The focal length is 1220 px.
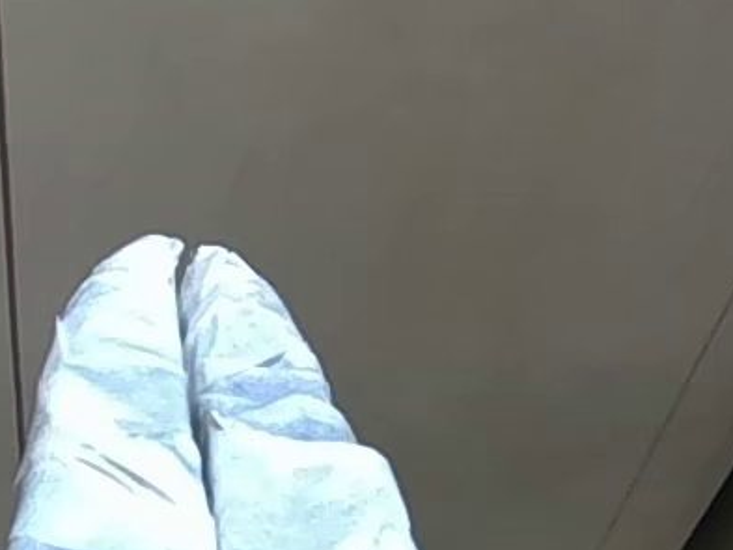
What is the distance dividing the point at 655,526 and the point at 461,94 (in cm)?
47.1

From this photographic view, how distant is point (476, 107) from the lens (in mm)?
706

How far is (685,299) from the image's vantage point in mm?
841

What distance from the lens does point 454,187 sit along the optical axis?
74.6 centimetres

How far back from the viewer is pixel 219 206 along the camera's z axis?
729mm

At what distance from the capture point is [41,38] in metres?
0.630

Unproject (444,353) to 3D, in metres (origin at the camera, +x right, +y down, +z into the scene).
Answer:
(0.048, 0.053, 0.848)

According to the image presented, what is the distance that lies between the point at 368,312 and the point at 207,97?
0.203m

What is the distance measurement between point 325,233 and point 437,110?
105mm

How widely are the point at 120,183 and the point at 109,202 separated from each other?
0.050ft

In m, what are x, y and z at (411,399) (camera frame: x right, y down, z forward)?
(0.027, 0.087, 0.880)

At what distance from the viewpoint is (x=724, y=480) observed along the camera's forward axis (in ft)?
3.426

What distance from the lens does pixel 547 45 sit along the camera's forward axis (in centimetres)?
68.6

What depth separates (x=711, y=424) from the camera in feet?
3.082

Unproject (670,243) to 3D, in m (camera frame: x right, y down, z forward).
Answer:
(0.176, -0.018, 0.804)

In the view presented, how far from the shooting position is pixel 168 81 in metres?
0.663
